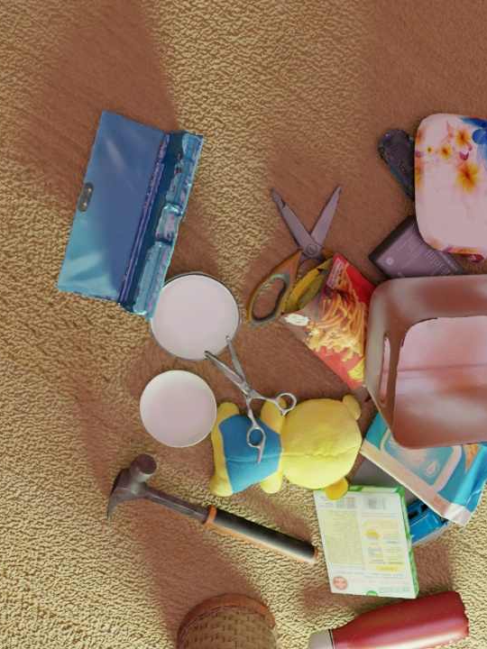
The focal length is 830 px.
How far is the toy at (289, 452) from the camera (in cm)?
113.6
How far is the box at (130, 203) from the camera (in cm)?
99.8
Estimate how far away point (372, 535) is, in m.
1.174
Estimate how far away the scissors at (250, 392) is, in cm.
106.7
